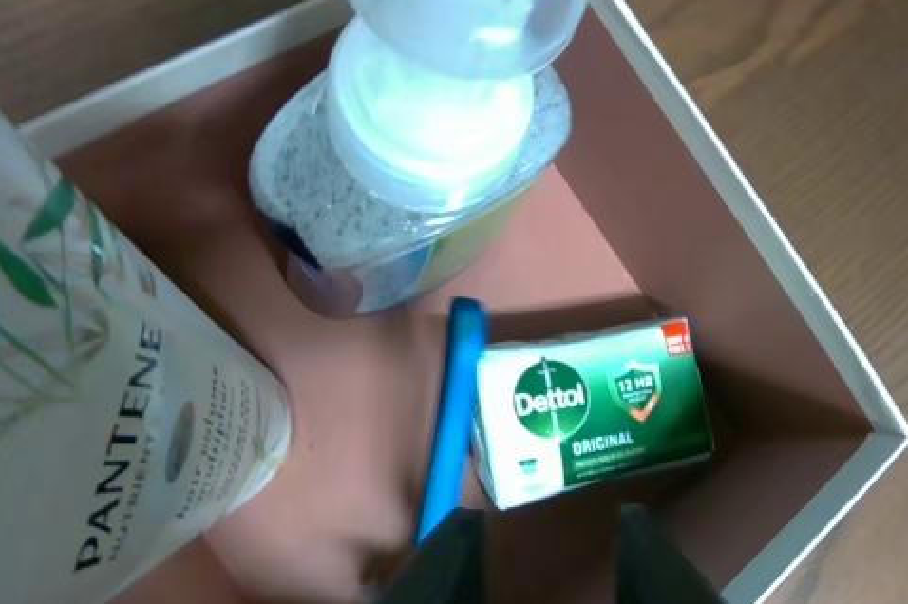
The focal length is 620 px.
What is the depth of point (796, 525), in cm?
17.7
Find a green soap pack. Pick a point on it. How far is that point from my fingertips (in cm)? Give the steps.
Where the fingertips would meet: pixel (530, 538), depth ≈ 9.5 cm
Green soap pack: pixel (591, 413), depth ≈ 21.9 cm
Forward = object depth − fingertip depth = 21.9 − 9.5 = 12.4 cm
Right of the fingertips ≈ 2.0 cm
Down from the fingertips ≈ -0.1 cm
Straight-line distance = √(forward² + right² + down²) = √(12.4² + 2.0² + (-0.1)²) = 12.6 cm
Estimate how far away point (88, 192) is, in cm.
16.5
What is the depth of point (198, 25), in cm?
23.2
